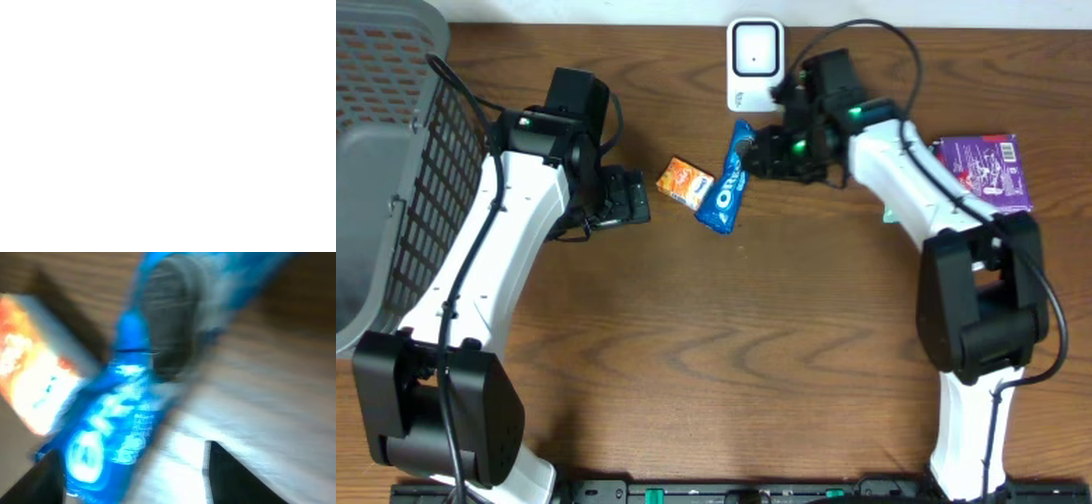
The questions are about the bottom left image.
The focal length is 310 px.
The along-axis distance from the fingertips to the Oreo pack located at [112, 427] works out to 4.4 cm.
